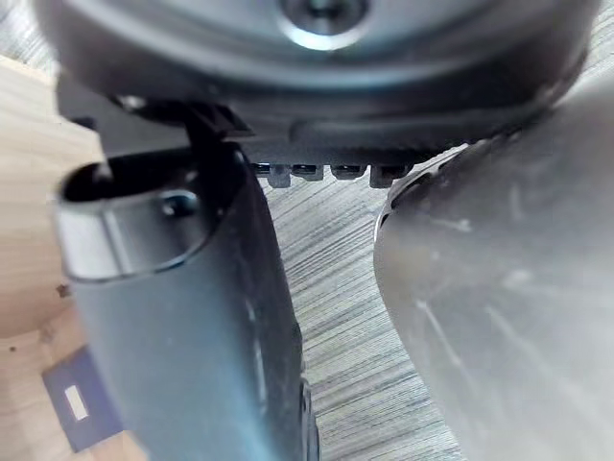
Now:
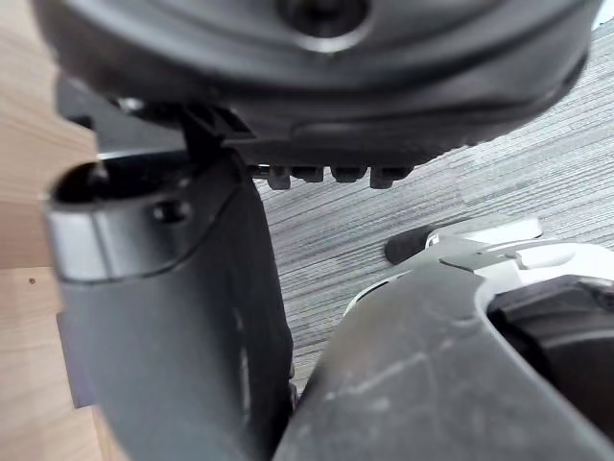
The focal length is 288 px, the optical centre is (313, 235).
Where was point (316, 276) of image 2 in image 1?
hidden
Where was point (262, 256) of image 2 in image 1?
on the gripper
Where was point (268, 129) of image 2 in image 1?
on the gripper
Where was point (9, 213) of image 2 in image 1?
out of view
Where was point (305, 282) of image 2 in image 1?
hidden
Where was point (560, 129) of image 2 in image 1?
hidden
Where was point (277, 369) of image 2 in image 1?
on the gripper
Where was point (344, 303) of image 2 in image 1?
hidden
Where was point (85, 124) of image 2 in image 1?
on the gripper
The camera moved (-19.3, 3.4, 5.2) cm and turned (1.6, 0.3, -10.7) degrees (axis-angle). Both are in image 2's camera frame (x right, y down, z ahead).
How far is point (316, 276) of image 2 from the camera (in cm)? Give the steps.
Match in image 1: hidden, so can't triangulate
Depth by eye ~ 63.2 cm
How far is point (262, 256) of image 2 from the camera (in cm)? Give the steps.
Match in image 1: it moves with the camera, so can't triangulate
Depth by eye ~ 6.6 cm
